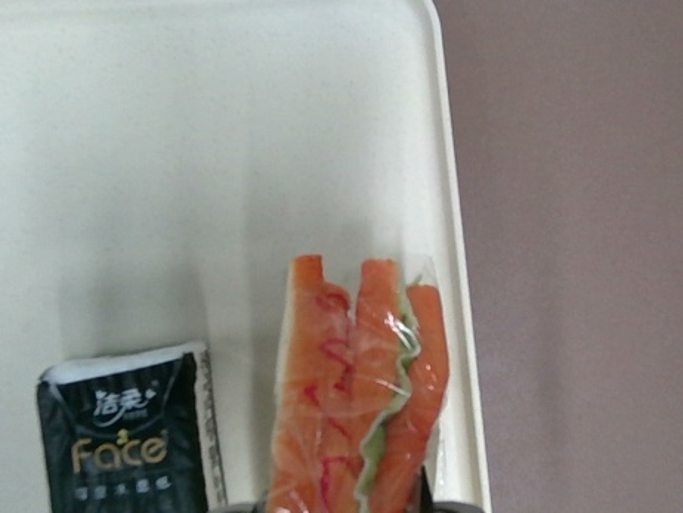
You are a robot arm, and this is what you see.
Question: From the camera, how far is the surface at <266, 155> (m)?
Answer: 0.236 m

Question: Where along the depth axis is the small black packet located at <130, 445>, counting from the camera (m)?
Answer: 0.200 m

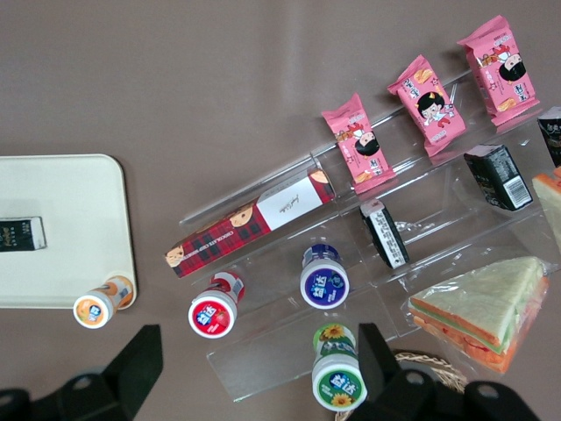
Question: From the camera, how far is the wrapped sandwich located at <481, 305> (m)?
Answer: 0.320 m

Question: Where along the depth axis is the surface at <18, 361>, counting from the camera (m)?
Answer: 0.632 m

